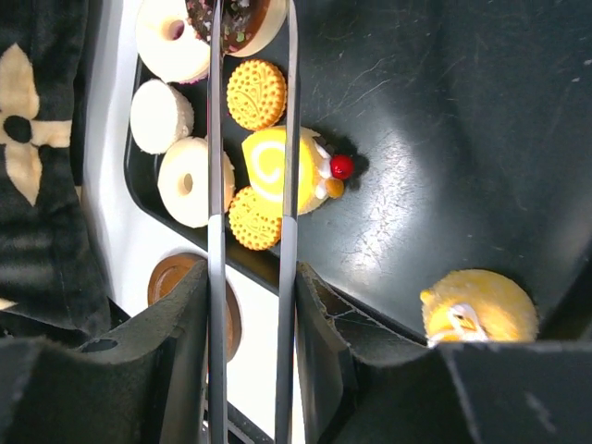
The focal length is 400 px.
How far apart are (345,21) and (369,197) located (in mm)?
109

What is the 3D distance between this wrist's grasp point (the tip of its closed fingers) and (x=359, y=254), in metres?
0.13

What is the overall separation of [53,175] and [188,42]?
8.78 inches

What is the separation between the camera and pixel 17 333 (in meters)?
0.41

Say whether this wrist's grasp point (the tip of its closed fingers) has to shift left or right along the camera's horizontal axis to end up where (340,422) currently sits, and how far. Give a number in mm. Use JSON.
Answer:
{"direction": "right", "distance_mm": 24}

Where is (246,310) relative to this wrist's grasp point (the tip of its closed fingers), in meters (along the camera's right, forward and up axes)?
(-0.025, 0.180, -0.056)

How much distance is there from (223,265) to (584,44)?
0.631 ft

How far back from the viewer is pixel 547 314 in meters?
0.22

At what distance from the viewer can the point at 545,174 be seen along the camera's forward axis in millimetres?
209

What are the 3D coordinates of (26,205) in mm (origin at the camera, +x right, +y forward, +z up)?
(-265, 367, 16)

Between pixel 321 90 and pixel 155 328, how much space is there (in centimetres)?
21.7

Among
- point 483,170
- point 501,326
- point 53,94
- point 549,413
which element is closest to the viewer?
point 549,413

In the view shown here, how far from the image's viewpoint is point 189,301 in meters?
0.10

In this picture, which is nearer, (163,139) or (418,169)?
(418,169)

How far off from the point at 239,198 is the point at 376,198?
0.10 metres

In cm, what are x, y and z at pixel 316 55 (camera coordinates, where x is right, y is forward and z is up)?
(1.3, 26.2, 10.8)

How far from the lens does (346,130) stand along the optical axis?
0.26 metres

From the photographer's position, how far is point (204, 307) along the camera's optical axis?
122 millimetres

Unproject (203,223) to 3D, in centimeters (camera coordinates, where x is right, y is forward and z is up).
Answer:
(-7.2, 30.1, -0.1)

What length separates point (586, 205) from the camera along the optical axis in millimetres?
202

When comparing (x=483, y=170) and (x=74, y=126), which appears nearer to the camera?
(x=483, y=170)

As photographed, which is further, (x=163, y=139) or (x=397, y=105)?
(x=163, y=139)

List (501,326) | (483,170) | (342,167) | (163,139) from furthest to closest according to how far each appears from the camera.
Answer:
(163,139), (342,167), (483,170), (501,326)

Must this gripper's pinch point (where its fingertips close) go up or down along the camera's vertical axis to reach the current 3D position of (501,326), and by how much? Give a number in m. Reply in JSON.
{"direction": "down", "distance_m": 0.033}

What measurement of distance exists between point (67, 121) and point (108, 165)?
5.7 cm

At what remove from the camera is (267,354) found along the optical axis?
0.32 m

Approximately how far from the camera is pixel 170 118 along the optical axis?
301 millimetres
